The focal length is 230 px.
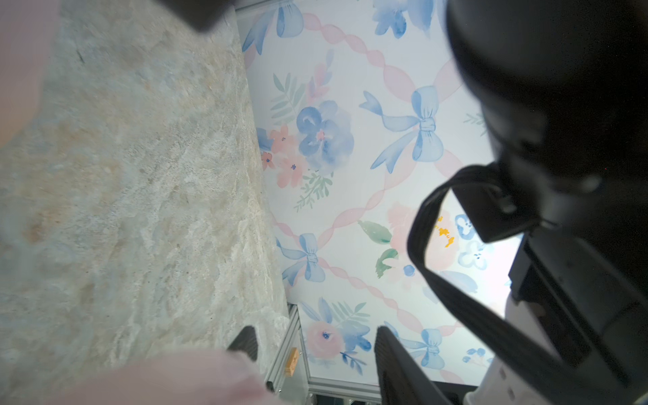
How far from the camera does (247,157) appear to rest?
18.52 inches

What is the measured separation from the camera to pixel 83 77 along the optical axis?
20.6 cm

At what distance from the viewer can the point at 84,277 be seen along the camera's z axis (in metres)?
0.20

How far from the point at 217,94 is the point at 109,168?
0.22 meters

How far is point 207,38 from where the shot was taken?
0.37 meters

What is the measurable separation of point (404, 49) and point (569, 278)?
1.610 feet

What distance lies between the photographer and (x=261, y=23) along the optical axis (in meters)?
0.50

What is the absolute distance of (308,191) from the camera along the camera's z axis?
0.58 meters

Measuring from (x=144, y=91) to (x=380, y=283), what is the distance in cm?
59.4

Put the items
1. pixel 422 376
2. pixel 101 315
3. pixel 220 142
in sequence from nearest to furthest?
pixel 422 376 → pixel 101 315 → pixel 220 142

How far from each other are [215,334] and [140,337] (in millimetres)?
129

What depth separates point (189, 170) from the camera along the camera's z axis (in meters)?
0.32

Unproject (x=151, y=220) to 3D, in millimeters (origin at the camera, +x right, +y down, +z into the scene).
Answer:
(-194, 13, 263)

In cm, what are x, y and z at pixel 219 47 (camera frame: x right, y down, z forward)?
(-17.4, -26.4, 39.6)

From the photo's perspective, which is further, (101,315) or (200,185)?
(200,185)

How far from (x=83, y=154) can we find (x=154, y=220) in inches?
3.47

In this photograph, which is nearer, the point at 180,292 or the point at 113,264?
the point at 113,264

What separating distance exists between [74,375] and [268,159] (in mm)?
471

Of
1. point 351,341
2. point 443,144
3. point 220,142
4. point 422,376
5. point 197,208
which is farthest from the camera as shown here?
point 351,341

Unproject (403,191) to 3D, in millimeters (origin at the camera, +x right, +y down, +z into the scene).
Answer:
(198, -36, 527)

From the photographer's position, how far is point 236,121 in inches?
17.17

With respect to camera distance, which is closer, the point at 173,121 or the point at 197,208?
the point at 173,121

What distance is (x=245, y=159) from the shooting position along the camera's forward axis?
0.46m
